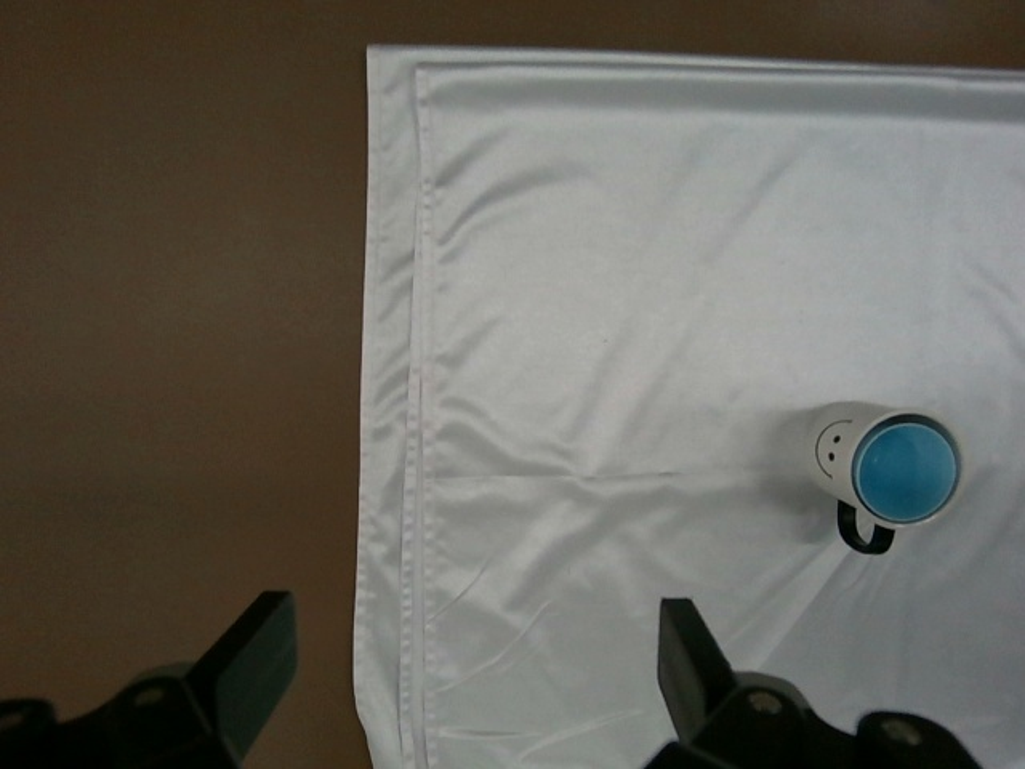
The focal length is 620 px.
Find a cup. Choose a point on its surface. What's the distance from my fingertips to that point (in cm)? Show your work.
Where the fingertips would meet: pixel (478, 626), depth ≈ 16.4 cm
Cup: pixel (888, 463), depth ≈ 47.2 cm
Ahead = object depth - fingertip depth = 47.2 - 16.4 = 30.8 cm
Right of the fingertips ≈ 29.4 cm
Down from the fingertips ≈ -0.7 cm
Distance = sqrt(ahead^2 + right^2 + down^2) = sqrt(30.8^2 + 29.4^2 + (-0.7)^2) = 42.6 cm
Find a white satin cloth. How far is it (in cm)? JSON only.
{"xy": [638, 260], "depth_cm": 54.5}
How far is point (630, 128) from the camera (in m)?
0.533
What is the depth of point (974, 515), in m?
0.565
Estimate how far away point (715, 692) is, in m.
0.114
